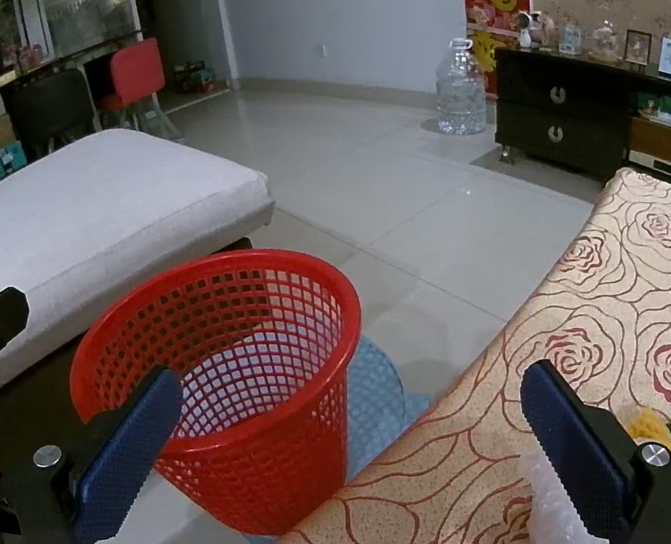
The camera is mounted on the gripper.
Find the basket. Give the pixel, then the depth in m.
246,323, 0.38 meters
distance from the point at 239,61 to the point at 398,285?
3.23 meters.
